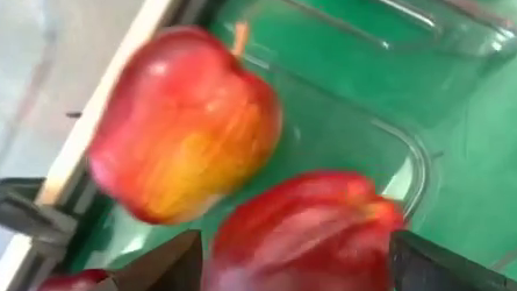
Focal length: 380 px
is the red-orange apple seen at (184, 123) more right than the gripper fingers no
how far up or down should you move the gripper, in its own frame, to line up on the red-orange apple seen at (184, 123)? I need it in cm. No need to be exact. 3 cm up
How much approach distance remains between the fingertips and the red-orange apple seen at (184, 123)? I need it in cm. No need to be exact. 4 cm
